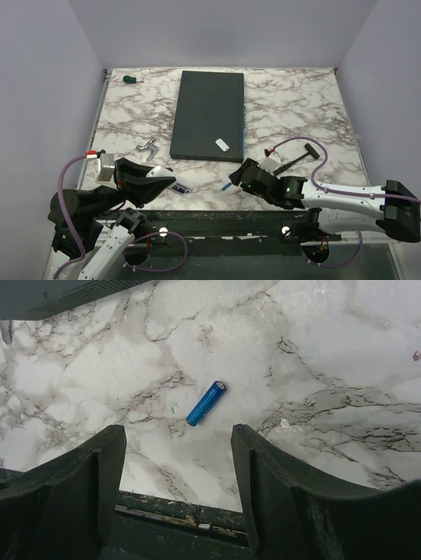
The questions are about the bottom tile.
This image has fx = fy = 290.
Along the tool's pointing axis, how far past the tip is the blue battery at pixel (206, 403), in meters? 0.055
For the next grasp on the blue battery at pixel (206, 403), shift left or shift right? right
